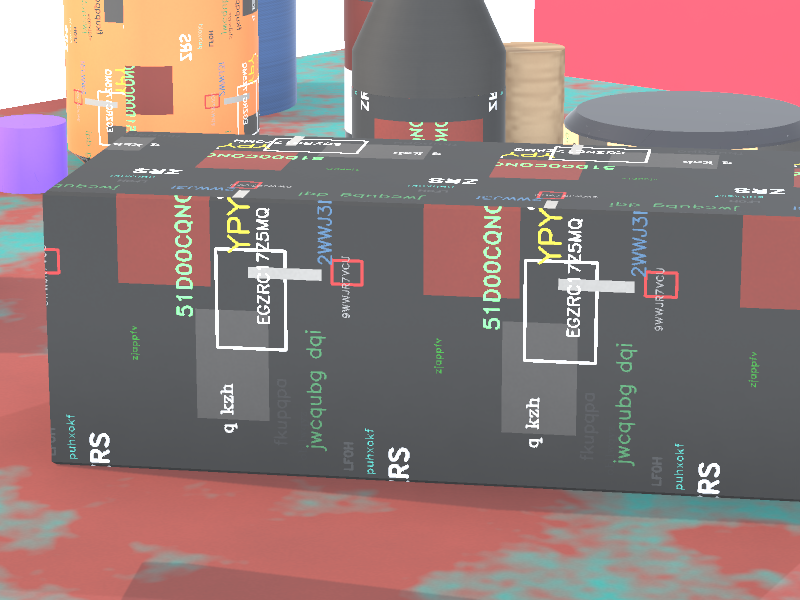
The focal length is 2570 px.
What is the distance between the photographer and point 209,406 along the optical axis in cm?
59.7

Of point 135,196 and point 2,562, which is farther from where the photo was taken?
point 135,196

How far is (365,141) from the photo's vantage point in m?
0.648

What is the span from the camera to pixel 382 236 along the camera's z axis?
58.0 centimetres

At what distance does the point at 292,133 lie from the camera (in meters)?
1.008

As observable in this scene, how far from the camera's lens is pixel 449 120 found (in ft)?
2.397

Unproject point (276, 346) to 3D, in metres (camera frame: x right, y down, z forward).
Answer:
(-0.028, 0.011, 0.591)

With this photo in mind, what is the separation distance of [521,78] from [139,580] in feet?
1.487

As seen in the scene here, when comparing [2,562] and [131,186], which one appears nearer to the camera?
[2,562]

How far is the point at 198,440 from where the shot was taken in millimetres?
599

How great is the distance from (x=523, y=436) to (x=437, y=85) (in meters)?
0.169

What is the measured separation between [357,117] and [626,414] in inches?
7.52

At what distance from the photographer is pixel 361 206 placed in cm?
57.9

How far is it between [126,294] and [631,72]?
74.4 centimetres

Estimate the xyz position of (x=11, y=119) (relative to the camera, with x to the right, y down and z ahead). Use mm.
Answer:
(-138, -64, 910)

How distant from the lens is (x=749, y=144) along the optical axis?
82.6 cm

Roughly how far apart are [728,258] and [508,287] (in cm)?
5.0

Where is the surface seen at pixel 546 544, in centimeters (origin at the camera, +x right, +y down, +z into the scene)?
(3.2, 5.3, 55.4)

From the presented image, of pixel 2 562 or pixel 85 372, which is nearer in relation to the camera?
pixel 2 562

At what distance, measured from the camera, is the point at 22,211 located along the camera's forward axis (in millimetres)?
872

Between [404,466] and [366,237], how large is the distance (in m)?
0.055
